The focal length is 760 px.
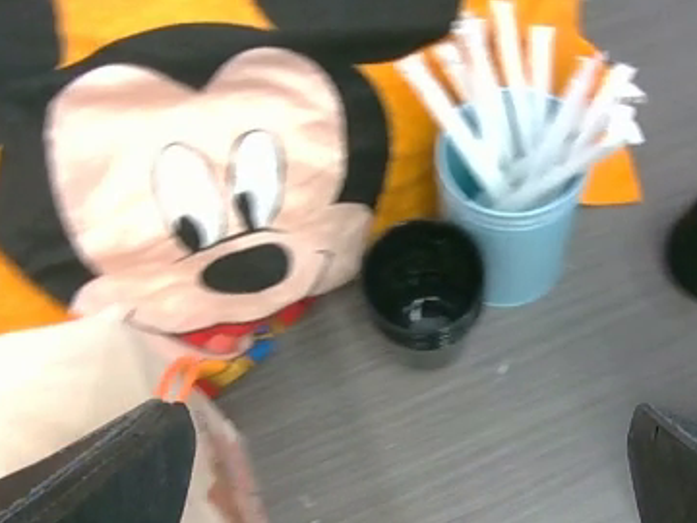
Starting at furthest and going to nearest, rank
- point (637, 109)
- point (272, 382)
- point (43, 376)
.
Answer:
point (637, 109) → point (272, 382) → point (43, 376)

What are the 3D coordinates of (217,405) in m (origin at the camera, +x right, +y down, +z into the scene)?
(-0.106, 0.119, 0.631)

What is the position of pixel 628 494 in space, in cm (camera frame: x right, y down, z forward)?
(21.5, 17.9, 55.4)

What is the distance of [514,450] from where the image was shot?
58.2 centimetres

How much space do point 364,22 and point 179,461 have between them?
41.5 centimetres

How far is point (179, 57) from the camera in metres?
0.489

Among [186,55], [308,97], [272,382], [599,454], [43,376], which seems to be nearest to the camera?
[43,376]

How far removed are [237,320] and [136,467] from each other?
474 millimetres

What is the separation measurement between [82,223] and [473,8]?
30.0 centimetres

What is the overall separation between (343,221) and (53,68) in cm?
22.4

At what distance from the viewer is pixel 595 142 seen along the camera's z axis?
496 millimetres

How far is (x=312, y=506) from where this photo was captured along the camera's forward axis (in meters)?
0.584

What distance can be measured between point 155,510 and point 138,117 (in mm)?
407

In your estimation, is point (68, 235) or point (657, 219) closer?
point (68, 235)

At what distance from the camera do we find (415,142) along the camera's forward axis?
577 millimetres

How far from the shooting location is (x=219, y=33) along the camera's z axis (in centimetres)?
48.9

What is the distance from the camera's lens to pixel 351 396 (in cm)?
61.9

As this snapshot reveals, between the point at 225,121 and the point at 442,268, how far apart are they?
0.623 ft

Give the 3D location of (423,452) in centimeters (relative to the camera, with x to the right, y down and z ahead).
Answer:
(5.9, 15.1, 59.1)

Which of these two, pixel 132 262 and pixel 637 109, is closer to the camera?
pixel 132 262

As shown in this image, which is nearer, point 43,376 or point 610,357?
point 43,376

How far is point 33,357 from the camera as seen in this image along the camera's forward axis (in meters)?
0.396

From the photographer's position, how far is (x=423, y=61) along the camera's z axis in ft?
1.757
